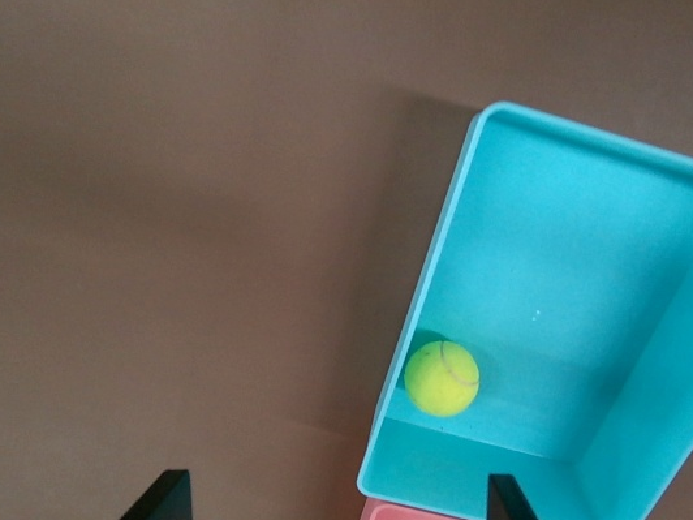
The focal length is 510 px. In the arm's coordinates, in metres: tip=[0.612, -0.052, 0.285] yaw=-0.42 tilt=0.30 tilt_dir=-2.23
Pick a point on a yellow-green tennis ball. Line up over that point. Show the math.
Yellow-green tennis ball: at (442, 372)
Where the gripper would land: (384, 240)
Error right in the image ≈ 0.049 m
Error up in the image ≈ -0.094 m
Image right, in the arm's axes = (cos(yaw), sin(yaw)) = (cos(-0.42), sin(-0.42)) = (0.913, -0.408)
Image up, in the arm's axes = (-sin(yaw), cos(yaw)) = (0.408, 0.913)
Move = error right * image right + error up * image up = 0.049 * (0.913, -0.408) + (-0.094) * (0.408, 0.913) = (0.006, -0.106) m
Goal = tip + move = (0.612, -0.052) + (0.006, -0.106) = (0.618, -0.158) m
Distance to move = sqrt(0.006^2 + (-0.106)^2) = 0.106 m
Already lined up (within 0.02 m)? 0.106 >= 0.02, so no
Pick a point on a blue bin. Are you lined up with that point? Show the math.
Blue bin: at (606, 270)
Where the gripper would land: (384, 240)
Error right in the image ≈ 0.186 m
Error up in the image ≈ -0.025 m
Image right, in the arm's axes = (cos(yaw), sin(yaw)) = (cos(-0.42), sin(-0.42)) = (0.913, -0.408)
Image up, in the arm's axes = (-sin(yaw), cos(yaw)) = (0.408, 0.913)
Move = error right * image right + error up * image up = 0.186 * (0.913, -0.408) + (-0.025) * (0.408, 0.913) = (0.160, -0.099) m
Goal = tip + move = (0.612, -0.052) + (0.160, -0.099) = (0.772, -0.151) m
Distance to move = sqrt(0.160^2 + (-0.099)^2) = 0.188 m
Lined up (within 0.02 m)? 0.188 >= 0.02, so no
